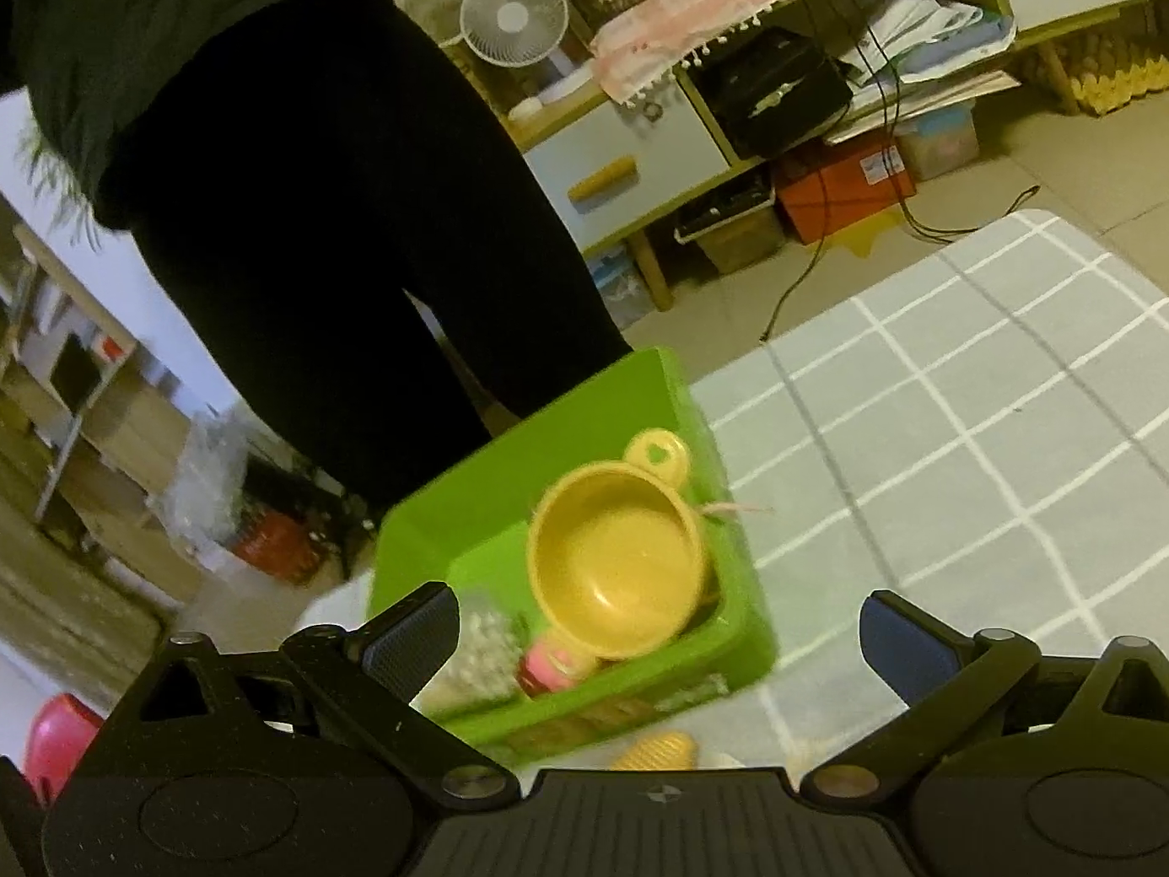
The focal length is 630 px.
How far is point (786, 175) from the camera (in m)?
0.94
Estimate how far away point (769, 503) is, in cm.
34.0
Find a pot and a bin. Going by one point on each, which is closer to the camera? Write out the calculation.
Pot: pixel (619, 556), depth ≈ 27.6 cm
Bin: pixel (497, 488), depth ≈ 42.5 cm
Depths: 27.6 < 42.5
Closer to the camera: pot
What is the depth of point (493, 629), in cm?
33.8
